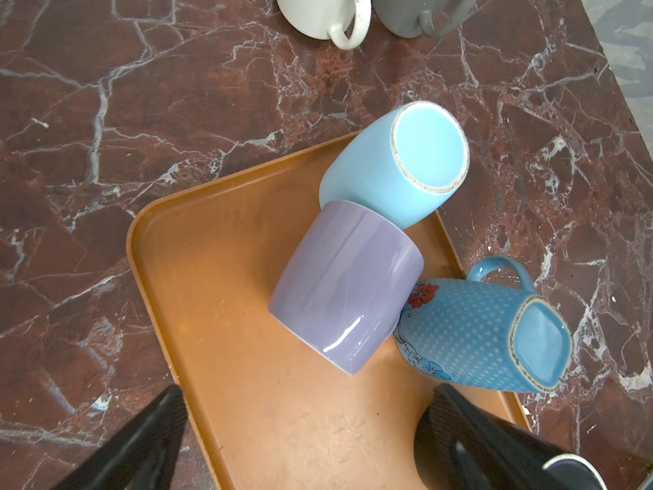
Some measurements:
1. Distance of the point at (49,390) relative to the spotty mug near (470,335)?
29.1 centimeters or so.
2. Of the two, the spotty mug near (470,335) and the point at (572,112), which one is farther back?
The point at (572,112) is further away.
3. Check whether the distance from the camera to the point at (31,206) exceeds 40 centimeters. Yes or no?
no
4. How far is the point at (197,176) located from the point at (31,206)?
Estimated: 11.8 centimeters.
